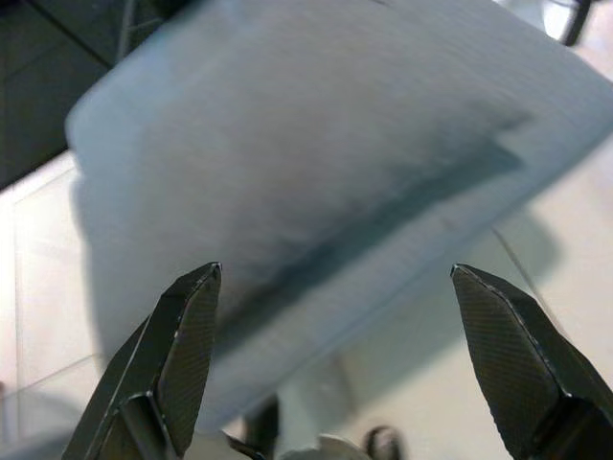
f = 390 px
lens-to-spot at pixel (532, 360) distance (meters): 0.074
depth diff the spot at pixel (205, 176) - the spot at pixel (481, 303) (meters): 0.229
depth at the spot at pixel (392, 112) (meters): 0.294
3D dist the spot at pixel (205, 176) to the spot at pixel (481, 303) (meters): 0.269
the spot at pixel (556, 398) distance to camera (meters): 0.066
